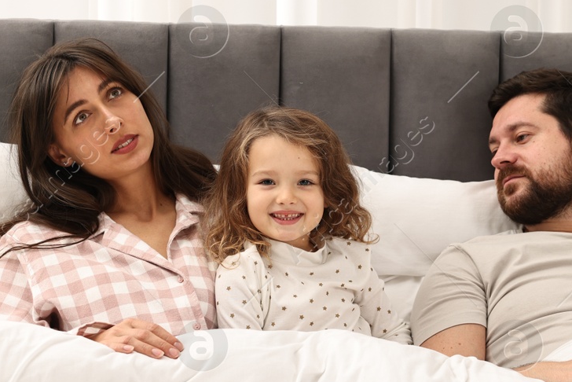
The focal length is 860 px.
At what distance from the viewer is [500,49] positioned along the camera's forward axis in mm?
1794

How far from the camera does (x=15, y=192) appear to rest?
160 cm

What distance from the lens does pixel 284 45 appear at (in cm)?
178

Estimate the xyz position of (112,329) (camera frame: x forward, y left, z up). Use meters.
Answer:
(1.27, 0.25, -0.20)

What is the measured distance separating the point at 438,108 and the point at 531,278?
44cm

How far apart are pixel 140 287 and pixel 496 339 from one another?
61 centimetres

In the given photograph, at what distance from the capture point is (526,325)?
4.74ft

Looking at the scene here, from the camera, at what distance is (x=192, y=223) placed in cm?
154

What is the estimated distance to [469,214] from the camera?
165 cm

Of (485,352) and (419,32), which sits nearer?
(485,352)

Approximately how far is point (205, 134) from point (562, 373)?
0.87 meters

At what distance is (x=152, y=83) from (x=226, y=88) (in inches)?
5.9

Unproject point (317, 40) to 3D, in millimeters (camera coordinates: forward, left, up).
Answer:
(1773, -65, 309)

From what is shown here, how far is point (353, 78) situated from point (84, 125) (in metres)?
0.55

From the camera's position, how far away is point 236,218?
1460 millimetres

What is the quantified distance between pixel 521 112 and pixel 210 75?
2.05 feet

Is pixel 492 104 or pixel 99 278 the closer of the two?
pixel 99 278

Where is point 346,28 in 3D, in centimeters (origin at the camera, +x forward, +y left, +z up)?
(179, -13, 34)

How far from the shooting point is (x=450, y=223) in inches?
64.8

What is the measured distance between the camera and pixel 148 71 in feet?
5.78
